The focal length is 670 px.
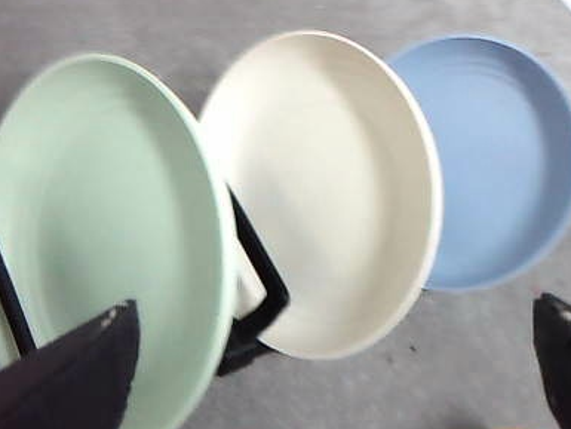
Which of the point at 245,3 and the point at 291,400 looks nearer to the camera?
the point at 291,400

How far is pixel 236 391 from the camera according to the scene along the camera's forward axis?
0.45 meters

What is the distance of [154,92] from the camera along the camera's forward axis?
1.067 feet

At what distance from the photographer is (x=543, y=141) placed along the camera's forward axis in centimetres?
46.7

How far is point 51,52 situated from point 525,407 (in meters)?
0.47

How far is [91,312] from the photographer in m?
0.38

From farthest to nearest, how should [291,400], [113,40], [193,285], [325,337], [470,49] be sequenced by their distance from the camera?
[113,40] > [470,49] > [291,400] > [325,337] > [193,285]

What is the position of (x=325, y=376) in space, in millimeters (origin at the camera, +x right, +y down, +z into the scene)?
(29, 114, 480)

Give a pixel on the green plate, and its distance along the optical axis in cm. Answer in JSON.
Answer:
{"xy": [95, 242], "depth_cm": 37.5}

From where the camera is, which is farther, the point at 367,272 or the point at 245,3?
the point at 245,3

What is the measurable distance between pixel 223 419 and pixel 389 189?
184 mm

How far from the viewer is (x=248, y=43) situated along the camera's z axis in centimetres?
65.7

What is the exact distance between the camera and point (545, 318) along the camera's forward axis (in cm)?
12.6

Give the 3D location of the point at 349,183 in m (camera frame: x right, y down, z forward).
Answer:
(0.038, -0.019, 0.403)

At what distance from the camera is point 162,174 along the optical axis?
339mm

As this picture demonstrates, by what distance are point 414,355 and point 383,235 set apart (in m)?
0.17

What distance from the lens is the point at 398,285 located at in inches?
14.32

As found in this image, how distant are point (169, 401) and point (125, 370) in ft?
0.66
